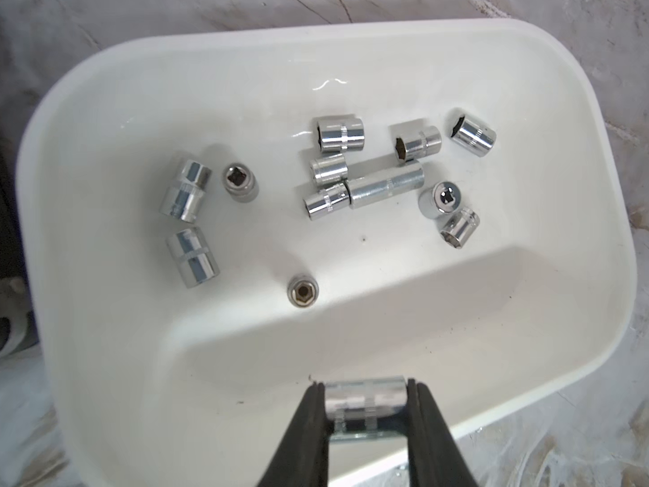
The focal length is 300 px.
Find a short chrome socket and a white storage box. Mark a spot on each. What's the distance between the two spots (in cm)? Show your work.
Short chrome socket: pixel (364, 399), depth ≈ 8.4 cm
White storage box: pixel (612, 211), depth ≈ 14.9 cm
Difference across the image ≈ 13.3 cm
Depth difference = 14.9 − 8.4 = 6.5 cm
Distance = √(difference across the image² + depth difference²) = √(13.3² + 6.5²) = 14.8 cm
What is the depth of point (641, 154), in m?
0.244
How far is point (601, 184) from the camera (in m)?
0.151
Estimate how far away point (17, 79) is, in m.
0.149
